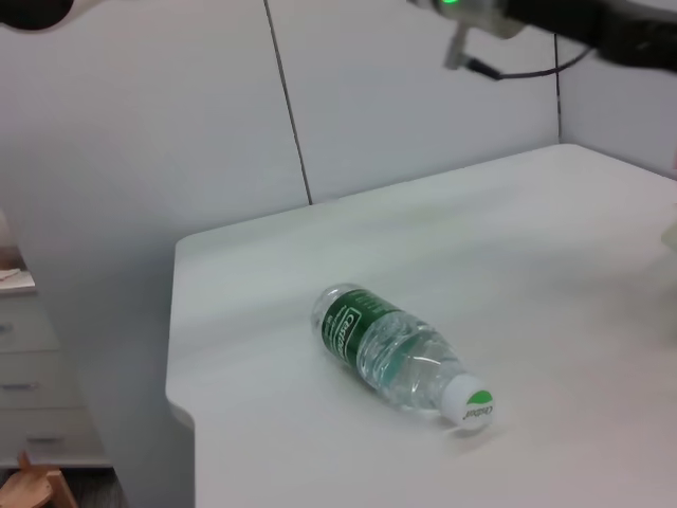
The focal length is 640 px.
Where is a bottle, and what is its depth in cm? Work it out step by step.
Location: (399, 357)
Edges: (376, 391), (431, 327)
Apparent span = √((431 − 376)² + (391 − 327)²) = 84 px
Real span ≈ 6.1 cm
Depth = focal length × real span ÷ apparent span = 640 × 6.1 ÷ 84 = 46.5 cm
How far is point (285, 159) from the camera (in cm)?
89.7
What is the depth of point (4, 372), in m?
1.594
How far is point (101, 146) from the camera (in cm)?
82.9
